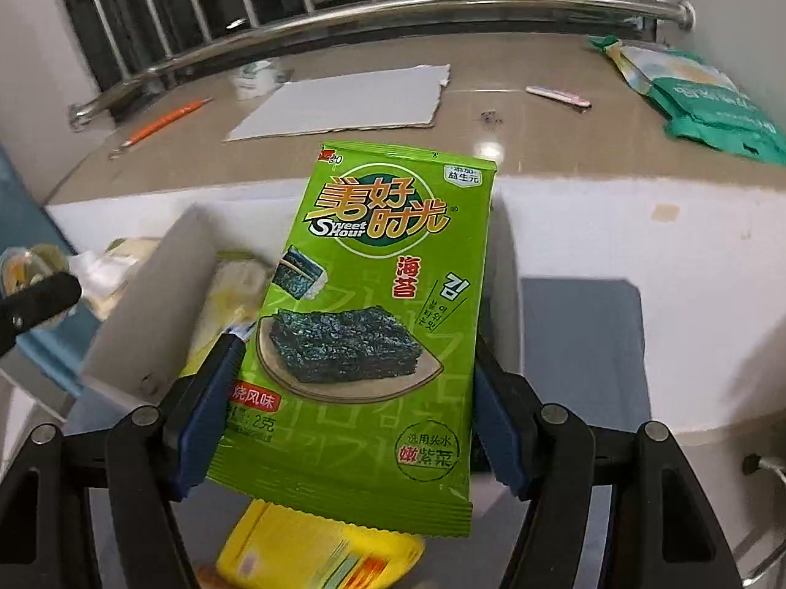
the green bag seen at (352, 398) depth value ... 0.099 meters
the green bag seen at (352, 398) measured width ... 0.066 meters
